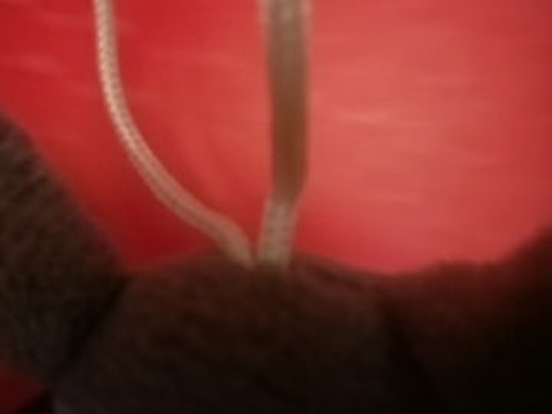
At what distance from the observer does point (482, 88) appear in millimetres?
77

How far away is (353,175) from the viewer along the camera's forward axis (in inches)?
2.76

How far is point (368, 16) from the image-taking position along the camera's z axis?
0.077 metres

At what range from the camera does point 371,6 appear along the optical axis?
7.7 centimetres

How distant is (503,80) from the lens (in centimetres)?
7.7

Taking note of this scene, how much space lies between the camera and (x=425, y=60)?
0.253 ft

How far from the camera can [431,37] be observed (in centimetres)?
7.7

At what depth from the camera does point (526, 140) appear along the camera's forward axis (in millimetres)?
77

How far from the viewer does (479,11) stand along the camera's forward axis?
2.99 inches
